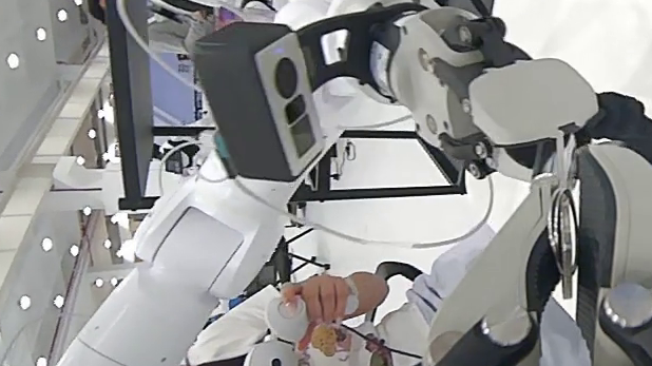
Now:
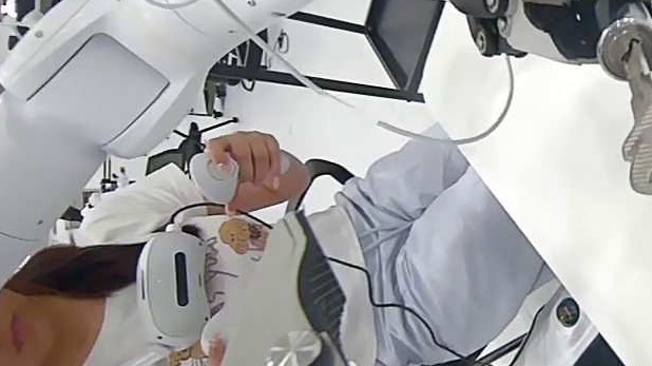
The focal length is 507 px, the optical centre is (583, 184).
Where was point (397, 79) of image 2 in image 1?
[449, 175]
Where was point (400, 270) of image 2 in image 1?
hidden
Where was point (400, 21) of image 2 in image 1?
hidden
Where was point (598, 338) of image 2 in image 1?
out of view
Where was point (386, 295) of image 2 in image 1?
out of view
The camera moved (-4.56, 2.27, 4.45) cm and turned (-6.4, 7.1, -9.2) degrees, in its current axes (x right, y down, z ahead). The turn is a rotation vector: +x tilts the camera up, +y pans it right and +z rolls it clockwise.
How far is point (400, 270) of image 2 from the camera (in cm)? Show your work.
In image 1: hidden, so can't triangulate
Depth ≈ 82.8 cm
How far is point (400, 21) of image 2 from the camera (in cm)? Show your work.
In image 1: hidden, so can't triangulate
Depth ≈ 126.9 cm
